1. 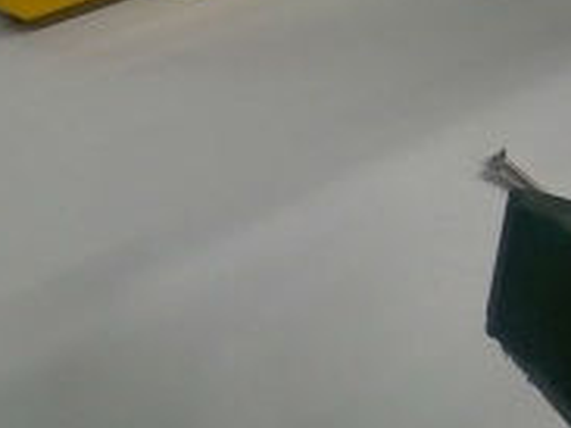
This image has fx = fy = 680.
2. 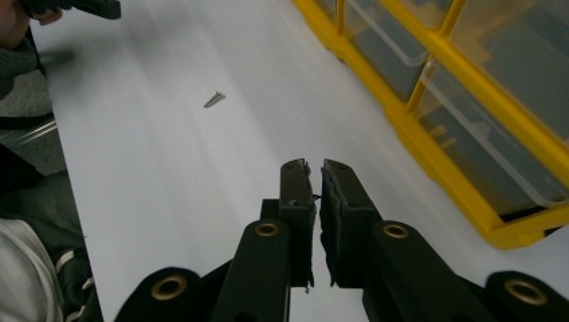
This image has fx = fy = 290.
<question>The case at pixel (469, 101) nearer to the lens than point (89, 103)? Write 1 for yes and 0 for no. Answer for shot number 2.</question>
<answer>1</answer>
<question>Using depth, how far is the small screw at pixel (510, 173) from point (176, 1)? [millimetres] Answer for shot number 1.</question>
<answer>~147 millimeters</answer>
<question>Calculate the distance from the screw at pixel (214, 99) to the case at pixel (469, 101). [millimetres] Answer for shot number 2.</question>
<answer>~263 millimeters</answer>
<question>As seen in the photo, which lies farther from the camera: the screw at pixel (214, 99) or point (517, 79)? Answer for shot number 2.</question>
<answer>The screw at pixel (214, 99)</answer>
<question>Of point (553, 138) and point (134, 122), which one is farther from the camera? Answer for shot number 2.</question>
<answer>Point (134, 122)</answer>
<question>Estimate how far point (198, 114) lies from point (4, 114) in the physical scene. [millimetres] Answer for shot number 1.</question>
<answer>~71 millimeters</answer>
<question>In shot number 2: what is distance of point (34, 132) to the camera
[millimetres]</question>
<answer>~1232 millimeters</answer>
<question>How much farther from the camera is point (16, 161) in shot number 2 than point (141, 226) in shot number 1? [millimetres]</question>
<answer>302 millimeters</answer>
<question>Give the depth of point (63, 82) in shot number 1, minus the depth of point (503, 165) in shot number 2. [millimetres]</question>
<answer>63 millimeters</answer>
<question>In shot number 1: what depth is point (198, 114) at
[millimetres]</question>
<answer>~244 millimeters</answer>
